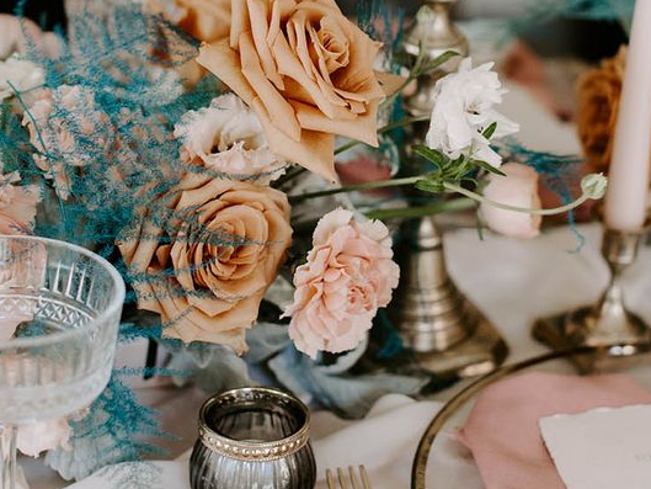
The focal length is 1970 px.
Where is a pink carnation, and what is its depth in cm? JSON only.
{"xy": [341, 283], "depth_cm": 87.0}
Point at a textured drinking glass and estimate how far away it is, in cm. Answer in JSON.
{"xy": [6, 379], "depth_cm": 76.1}
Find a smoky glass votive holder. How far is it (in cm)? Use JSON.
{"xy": [252, 458], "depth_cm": 84.6}
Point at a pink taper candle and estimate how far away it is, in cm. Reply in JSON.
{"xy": [645, 60], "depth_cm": 97.3}
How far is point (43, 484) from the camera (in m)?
0.899
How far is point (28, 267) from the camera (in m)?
0.829
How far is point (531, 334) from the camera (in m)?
1.038
